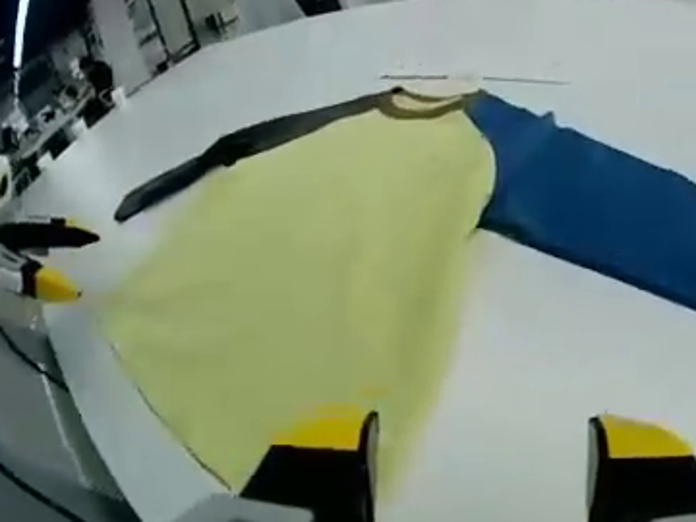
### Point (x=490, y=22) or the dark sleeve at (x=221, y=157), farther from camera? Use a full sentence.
Of point (x=490, y=22) and the dark sleeve at (x=221, y=157), the one farther from the camera is point (x=490, y=22).

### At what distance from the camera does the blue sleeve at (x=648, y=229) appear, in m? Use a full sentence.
Measured from the camera, the blue sleeve at (x=648, y=229) is 0.217 m away.

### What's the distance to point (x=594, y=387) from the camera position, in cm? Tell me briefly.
Along the camera's viewing axis, point (x=594, y=387) is 17.0 cm out.

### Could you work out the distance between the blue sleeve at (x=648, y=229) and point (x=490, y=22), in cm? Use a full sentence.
The real-world distance between the blue sleeve at (x=648, y=229) and point (x=490, y=22) is approximately 62.5 cm.

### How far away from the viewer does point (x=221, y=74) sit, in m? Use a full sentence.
From the viewpoint of this photo, point (x=221, y=74) is 1.034 m away.

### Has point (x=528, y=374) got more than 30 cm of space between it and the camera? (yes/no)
No.

